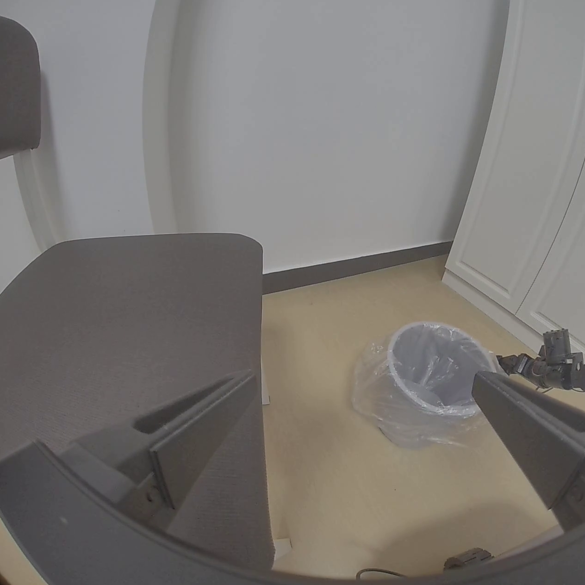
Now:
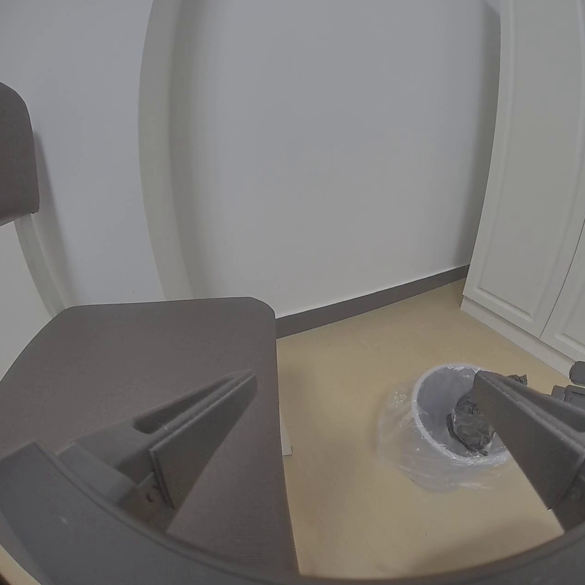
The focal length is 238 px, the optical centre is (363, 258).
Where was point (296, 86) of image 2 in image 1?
[299, 46]
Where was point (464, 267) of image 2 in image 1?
[448, 243]
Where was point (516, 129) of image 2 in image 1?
[512, 111]
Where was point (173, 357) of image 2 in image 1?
[164, 276]
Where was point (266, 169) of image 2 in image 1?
[263, 124]
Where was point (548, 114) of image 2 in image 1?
[545, 100]
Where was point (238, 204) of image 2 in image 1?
[232, 157]
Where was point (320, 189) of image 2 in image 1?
[313, 148]
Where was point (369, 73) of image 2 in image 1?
[373, 40]
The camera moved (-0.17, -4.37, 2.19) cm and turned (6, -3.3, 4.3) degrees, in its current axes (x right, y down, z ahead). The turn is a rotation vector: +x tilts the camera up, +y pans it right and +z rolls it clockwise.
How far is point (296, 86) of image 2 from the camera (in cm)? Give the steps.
Match in image 1: (299, 46)
Lens distortion: too large to triangulate
Depth by eye ≈ 57.6 cm
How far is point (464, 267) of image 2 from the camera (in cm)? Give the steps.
Match in image 1: (448, 243)
Lens distortion: small
Without the rotation = (448, 243) rotated by (-6, 3.3, -4.3) degrees = (463, 261)
Parallax in y = 261 - 267 = -6 px, too small to triangulate
Depth by eye ≈ 140.0 cm
